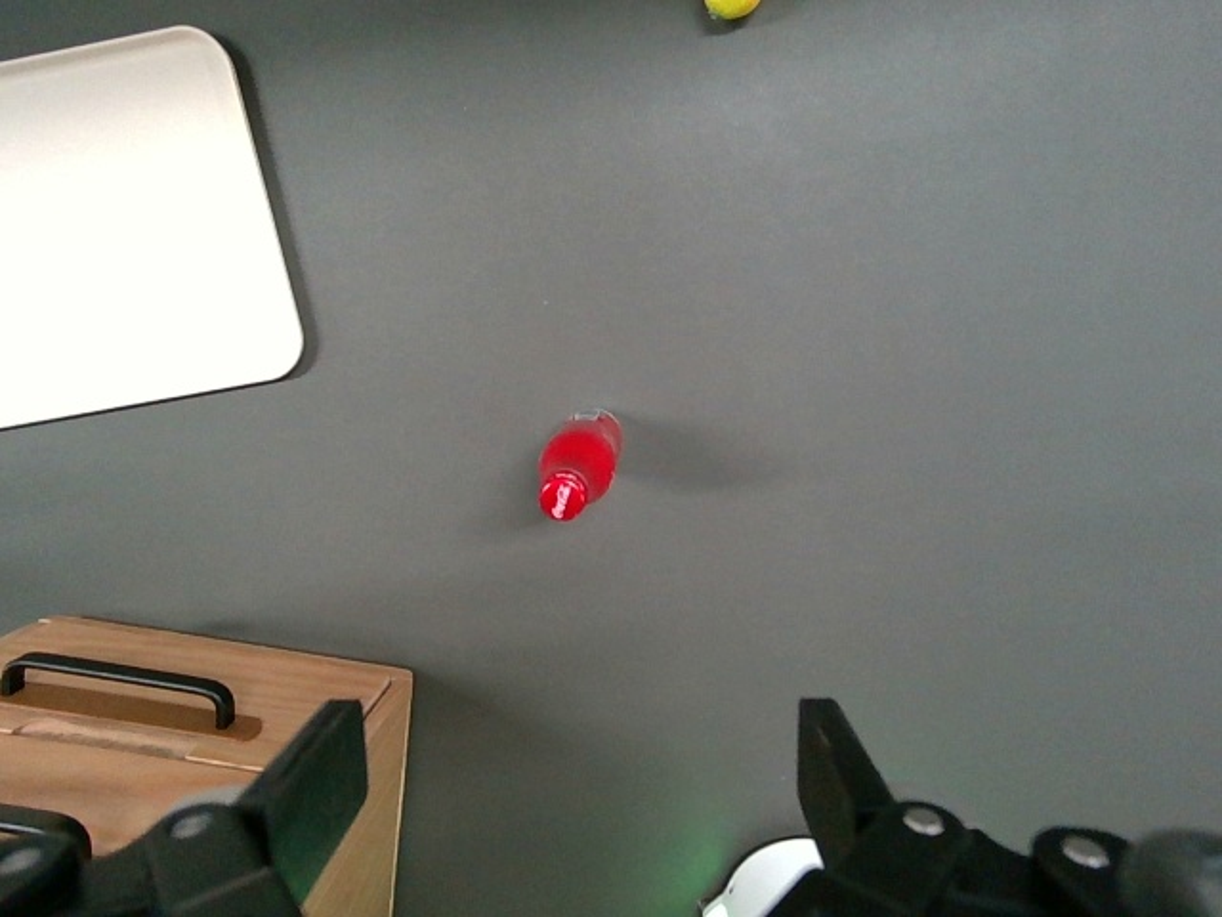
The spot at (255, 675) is 0.054 meters above the work surface.
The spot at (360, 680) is 0.036 meters above the work surface.
